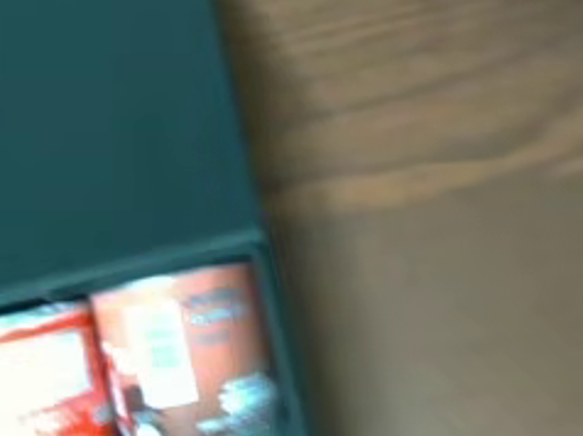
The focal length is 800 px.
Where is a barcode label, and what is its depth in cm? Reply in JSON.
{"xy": [157, 336], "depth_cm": 28.6}
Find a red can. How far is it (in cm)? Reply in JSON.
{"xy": [20, 402], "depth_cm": 28.9}
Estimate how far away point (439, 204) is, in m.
0.353
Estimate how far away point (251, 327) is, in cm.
29.1
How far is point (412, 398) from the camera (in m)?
0.352
